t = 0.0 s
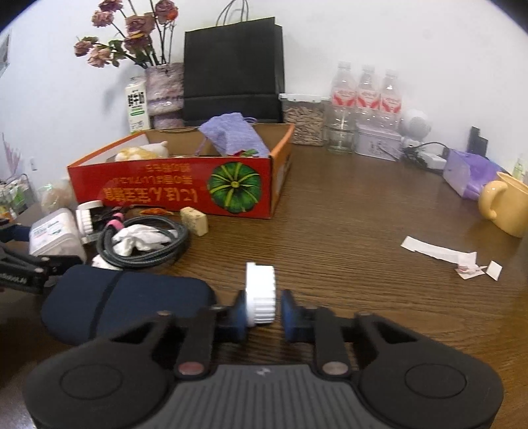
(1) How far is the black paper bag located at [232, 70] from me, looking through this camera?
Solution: 491 mm.
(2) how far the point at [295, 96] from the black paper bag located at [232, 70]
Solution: 168 mm.
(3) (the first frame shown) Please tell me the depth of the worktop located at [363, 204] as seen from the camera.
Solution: 305 mm.
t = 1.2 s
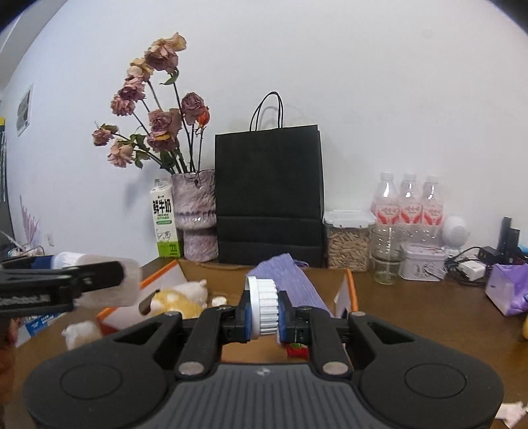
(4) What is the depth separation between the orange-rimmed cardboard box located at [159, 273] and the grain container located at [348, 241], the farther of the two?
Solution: 101 mm.
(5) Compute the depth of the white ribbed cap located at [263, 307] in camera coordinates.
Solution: 118 mm.
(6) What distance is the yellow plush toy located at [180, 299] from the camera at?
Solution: 358 mm.
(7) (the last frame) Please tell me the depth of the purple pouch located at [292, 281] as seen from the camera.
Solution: 375 mm.
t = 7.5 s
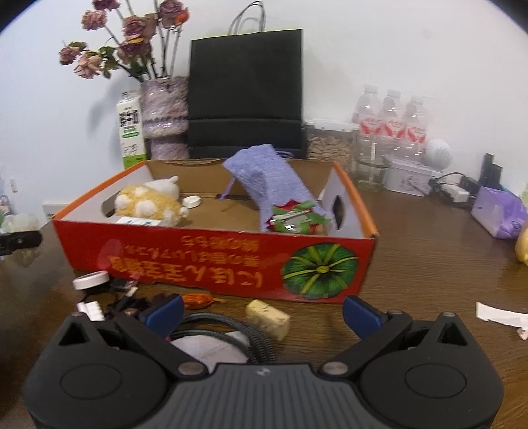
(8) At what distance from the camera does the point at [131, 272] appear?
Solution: 217 mm.
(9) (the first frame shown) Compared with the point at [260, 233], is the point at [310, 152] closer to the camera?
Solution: No.
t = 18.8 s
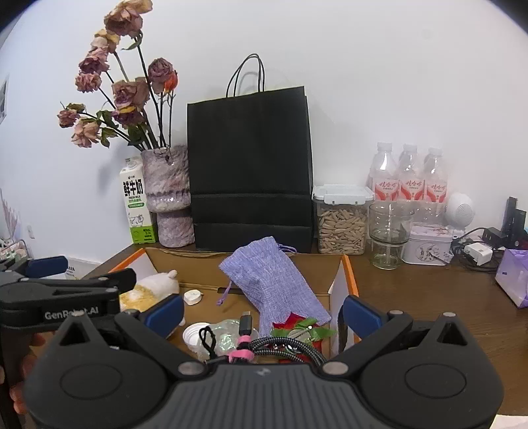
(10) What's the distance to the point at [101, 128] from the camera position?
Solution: 437 mm.
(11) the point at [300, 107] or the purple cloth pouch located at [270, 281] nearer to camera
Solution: The purple cloth pouch located at [270, 281].
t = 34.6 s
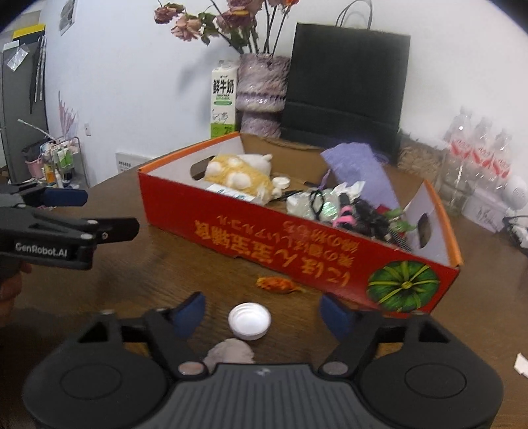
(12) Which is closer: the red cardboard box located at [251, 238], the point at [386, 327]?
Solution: The point at [386, 327].
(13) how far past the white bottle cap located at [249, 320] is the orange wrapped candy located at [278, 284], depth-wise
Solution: 28 mm.
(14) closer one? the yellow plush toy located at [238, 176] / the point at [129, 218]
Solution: The point at [129, 218].
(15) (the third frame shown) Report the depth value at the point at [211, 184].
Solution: 402 mm.
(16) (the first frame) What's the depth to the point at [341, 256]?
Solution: 219 mm.
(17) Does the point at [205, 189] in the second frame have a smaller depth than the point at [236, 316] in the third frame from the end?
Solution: No.
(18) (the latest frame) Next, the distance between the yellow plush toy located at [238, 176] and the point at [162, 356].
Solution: 255 mm.
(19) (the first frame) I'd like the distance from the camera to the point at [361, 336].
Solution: 77 mm.
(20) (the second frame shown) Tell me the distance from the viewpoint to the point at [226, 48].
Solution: 558 mm.
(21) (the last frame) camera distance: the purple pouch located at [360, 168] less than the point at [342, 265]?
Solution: No.
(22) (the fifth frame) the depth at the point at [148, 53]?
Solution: 697 mm.
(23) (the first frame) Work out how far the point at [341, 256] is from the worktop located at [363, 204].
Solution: 121 mm.
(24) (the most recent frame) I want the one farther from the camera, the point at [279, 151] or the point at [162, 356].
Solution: The point at [279, 151].
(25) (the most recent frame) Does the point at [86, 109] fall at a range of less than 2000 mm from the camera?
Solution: Yes.
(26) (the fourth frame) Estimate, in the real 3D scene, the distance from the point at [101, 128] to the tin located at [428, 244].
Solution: 747 mm.
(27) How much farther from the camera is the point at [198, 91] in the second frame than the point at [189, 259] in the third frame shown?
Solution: 428 mm.
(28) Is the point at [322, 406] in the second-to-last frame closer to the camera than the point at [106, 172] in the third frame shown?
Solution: Yes.
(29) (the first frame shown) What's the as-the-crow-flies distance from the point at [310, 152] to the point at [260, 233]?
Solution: 326 mm.
